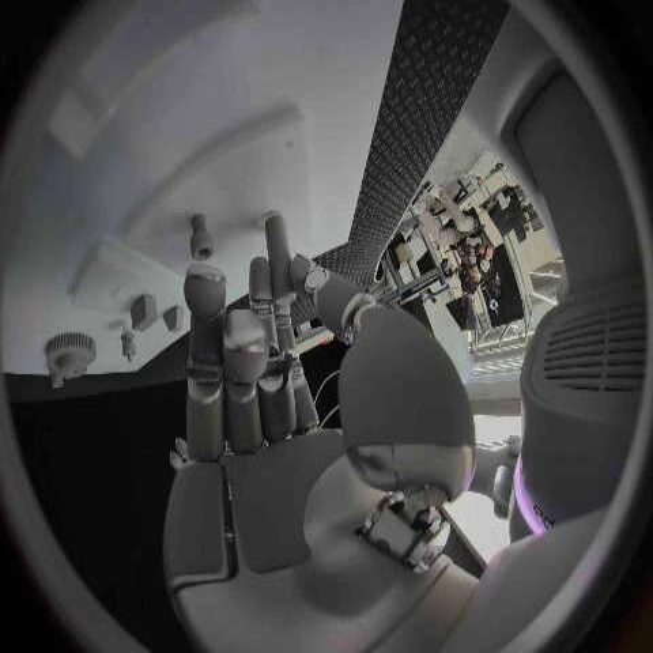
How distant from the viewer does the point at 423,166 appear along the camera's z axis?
5.86 inches

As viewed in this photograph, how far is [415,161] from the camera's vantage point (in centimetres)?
13.8

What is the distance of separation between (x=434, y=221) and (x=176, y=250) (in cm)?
247.9

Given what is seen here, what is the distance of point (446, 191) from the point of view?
5.426ft

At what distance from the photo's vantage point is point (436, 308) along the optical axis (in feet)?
8.490

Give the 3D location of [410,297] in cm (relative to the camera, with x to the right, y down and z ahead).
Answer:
(59.6, -15.3, 114.1)

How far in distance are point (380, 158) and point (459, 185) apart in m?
2.524

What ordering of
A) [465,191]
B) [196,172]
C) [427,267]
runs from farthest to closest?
1. [465,191]
2. [427,267]
3. [196,172]

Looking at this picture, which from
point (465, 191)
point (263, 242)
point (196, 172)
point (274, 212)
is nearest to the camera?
point (196, 172)

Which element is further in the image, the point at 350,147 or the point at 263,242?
the point at 263,242

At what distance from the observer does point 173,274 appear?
0.362 feet

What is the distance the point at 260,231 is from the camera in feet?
0.427

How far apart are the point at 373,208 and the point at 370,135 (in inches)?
3.90

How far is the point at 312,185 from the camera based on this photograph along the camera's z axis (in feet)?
0.383

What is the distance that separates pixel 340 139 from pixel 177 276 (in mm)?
144

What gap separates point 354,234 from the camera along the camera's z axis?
0.230m

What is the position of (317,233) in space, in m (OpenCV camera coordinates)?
(-0.005, -0.077, 0.180)

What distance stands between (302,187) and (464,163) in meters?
2.245

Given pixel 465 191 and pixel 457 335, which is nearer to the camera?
pixel 465 191

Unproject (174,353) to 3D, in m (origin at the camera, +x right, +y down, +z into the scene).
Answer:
(-0.259, 0.039, 0.255)

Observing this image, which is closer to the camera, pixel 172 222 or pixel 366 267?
pixel 172 222

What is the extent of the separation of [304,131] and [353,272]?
0.299 metres

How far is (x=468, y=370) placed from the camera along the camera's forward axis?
245.0 centimetres
